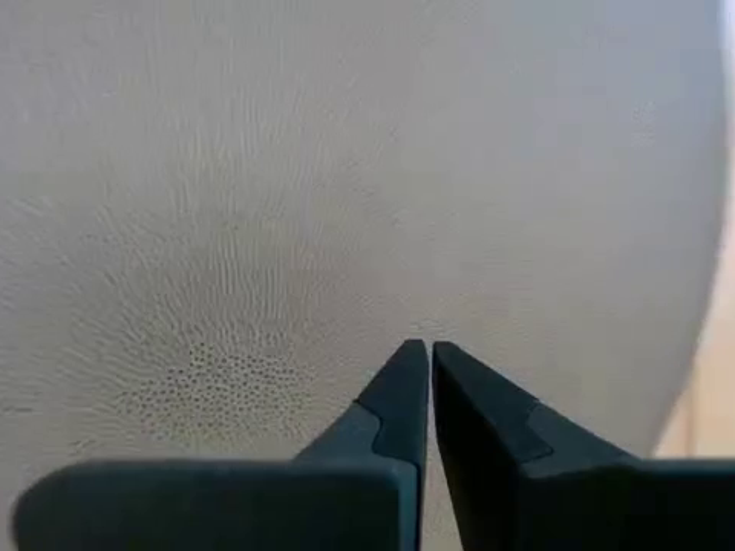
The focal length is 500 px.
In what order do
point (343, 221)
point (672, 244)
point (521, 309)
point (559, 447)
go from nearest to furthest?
point (559, 447) → point (343, 221) → point (521, 309) → point (672, 244)

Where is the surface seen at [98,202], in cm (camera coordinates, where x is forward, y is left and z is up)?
(11.5, 6.1, 1.6)

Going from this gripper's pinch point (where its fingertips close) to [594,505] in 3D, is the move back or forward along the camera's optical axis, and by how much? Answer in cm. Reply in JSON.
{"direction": "back", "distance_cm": 6.8}

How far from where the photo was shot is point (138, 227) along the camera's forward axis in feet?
0.387

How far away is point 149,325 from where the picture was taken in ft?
0.391

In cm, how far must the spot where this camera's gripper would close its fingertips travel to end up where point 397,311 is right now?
3.7

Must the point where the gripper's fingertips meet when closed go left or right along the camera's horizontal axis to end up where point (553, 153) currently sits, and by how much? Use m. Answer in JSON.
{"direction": "right", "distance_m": 0.048}

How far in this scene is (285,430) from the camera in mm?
132

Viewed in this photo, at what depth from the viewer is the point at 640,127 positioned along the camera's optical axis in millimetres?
183

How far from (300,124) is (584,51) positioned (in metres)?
0.109

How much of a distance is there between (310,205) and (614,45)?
132 millimetres

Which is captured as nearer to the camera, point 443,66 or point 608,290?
point 443,66

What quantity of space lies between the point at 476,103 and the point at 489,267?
2.03 inches

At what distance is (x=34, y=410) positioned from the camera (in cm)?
11.0

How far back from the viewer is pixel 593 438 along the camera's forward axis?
6.3 centimetres

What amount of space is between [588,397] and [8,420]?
0.559 feet

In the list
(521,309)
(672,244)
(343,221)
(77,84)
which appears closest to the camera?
(77,84)

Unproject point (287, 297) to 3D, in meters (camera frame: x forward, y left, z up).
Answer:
(0.132, 0.021, -0.006)

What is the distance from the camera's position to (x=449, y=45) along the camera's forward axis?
150mm

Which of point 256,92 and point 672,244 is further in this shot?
point 672,244

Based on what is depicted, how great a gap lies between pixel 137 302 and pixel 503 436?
3.58 inches

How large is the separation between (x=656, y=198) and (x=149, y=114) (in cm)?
17.7

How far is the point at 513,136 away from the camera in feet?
0.524

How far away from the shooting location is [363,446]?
0.202 ft

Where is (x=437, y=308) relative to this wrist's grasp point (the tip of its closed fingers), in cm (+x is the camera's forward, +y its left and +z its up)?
(4.1, -0.6, 1.0)

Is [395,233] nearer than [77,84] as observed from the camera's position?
No

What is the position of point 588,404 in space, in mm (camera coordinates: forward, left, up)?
(174, -80, -47)
